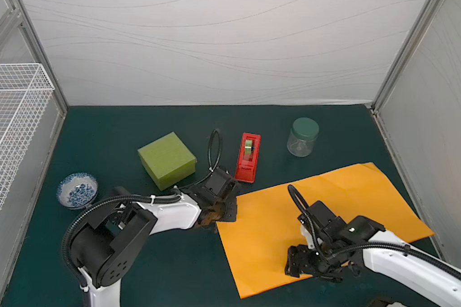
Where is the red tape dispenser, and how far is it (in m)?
(246, 170), 0.993 m
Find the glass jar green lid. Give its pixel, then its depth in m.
(302, 133), 1.035 m
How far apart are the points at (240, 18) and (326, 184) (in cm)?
57.9
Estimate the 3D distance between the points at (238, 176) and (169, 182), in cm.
21.4
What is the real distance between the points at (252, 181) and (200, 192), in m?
0.312
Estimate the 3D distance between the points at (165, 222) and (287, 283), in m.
0.425
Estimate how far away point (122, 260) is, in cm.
48.5
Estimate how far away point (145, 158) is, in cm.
100.2
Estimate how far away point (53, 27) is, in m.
1.015
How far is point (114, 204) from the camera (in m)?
0.523
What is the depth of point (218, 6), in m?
0.976
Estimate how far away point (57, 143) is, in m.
1.152
